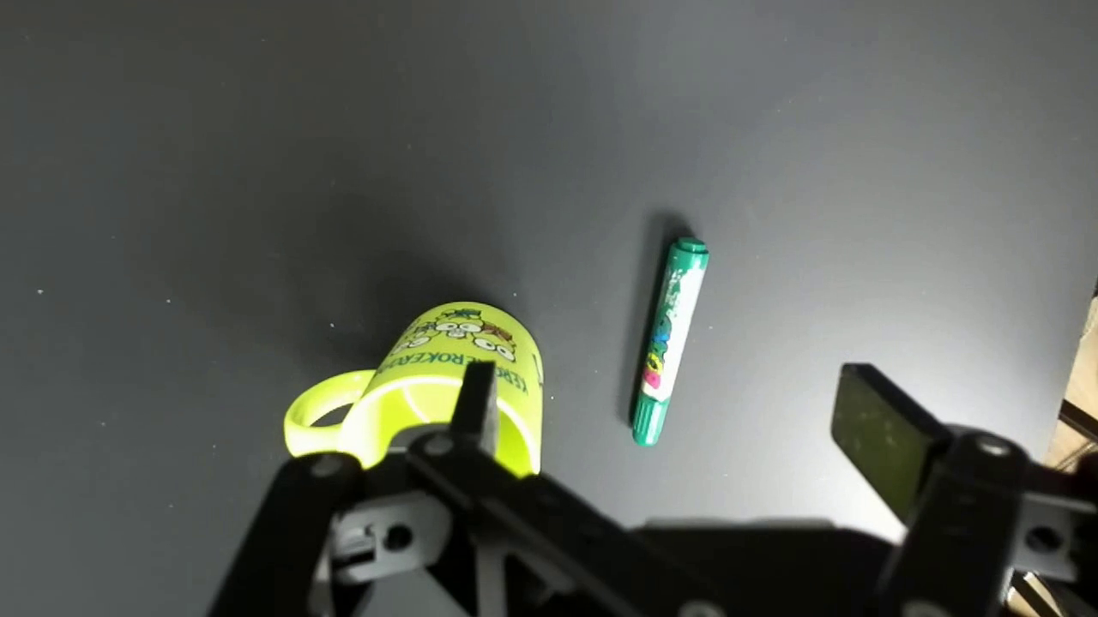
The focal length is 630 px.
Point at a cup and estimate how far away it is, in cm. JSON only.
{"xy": [442, 359], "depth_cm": 26.6}
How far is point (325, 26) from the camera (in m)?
0.302
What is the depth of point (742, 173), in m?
0.315
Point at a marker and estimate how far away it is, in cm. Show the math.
Location: (671, 329)
Edge pixels: (641, 445), (693, 237)
Size in the image = √((693 - 641)² + (445 - 237)²) = 214 px
Physical size ≈ 11.9 cm
Depth = focal length × physical size / size in the image = 630 × 11.9 / 214 = 35.0 cm
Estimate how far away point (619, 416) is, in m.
0.364
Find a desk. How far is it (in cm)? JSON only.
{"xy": [814, 214], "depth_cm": 32.1}
